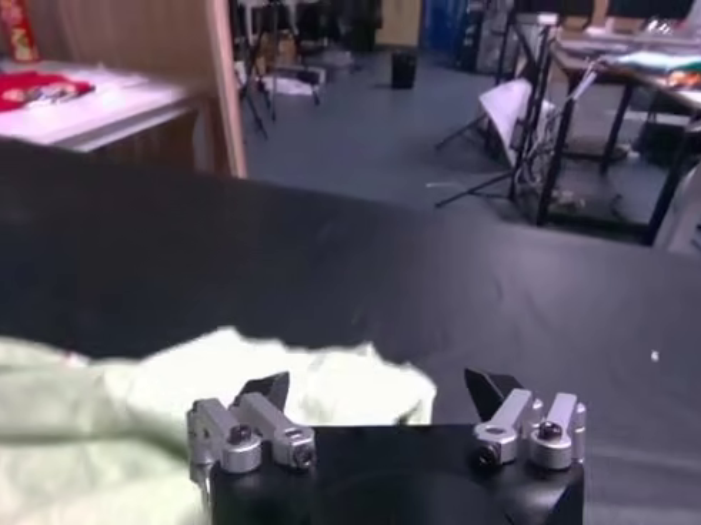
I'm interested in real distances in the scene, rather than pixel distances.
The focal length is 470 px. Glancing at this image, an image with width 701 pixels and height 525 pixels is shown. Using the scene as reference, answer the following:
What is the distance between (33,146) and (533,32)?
3486 millimetres

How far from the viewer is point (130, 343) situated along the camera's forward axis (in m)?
0.368

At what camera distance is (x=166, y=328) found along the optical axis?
15.09 inches

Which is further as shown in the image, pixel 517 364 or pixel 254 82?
pixel 254 82

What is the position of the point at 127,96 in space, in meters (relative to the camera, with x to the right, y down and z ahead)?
(-0.499, -0.372, 1.057)

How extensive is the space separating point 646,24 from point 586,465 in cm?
402.1

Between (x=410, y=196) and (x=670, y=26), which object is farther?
(x=670, y=26)

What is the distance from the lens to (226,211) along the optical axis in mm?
563

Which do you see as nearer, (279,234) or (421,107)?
(279,234)

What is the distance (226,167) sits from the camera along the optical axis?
3.934 feet

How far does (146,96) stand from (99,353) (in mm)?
887

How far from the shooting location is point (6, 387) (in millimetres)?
268

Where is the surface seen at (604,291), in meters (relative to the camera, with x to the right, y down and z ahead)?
(0.243, 0.028, 0.443)

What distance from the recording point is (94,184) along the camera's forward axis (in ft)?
2.038

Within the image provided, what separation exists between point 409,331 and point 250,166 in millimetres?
2736

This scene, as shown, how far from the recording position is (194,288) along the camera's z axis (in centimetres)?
43.0

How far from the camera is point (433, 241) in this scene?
51.4 cm

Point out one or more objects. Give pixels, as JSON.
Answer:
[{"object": "bunched cloth", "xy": [184, 393]}]
